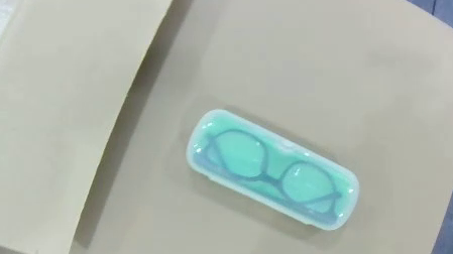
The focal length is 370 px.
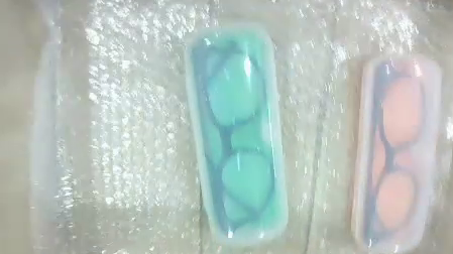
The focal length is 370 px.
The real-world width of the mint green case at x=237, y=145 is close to 0.063 m.
